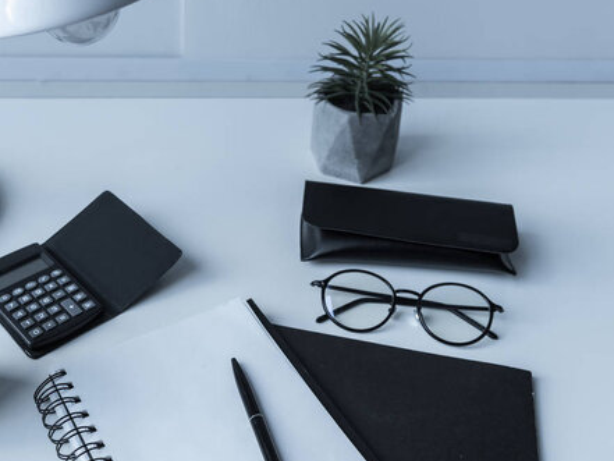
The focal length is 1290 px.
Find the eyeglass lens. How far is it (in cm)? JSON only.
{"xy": [358, 300], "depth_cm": 89.6}
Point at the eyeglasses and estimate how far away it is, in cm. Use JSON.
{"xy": [429, 305], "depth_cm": 89.0}
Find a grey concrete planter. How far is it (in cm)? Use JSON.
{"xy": [354, 141], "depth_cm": 98.2}
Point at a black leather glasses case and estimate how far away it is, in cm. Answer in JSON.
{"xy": [404, 229], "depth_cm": 92.5}
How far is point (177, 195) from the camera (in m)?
0.986
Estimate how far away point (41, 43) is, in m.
1.106
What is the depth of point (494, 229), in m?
0.924
